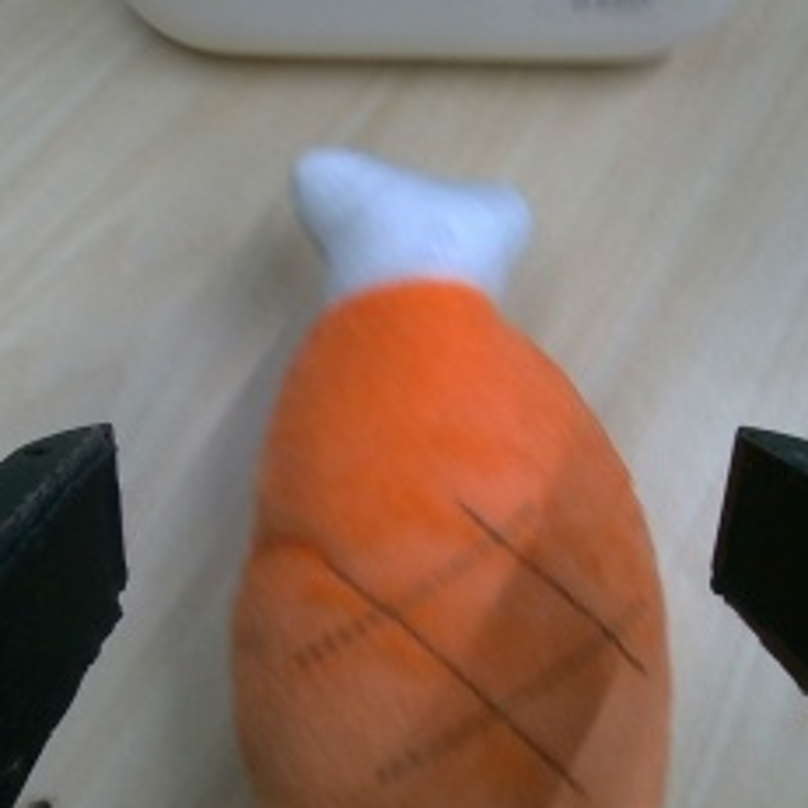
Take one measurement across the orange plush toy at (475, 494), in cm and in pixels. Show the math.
True size: about 6.3 cm
Endpoints: (260, 494), (631, 494)
Size in the image = 631 - 260 = 371 px
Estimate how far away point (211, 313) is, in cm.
18.3
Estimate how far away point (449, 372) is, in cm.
12.6
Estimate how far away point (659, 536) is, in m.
0.170
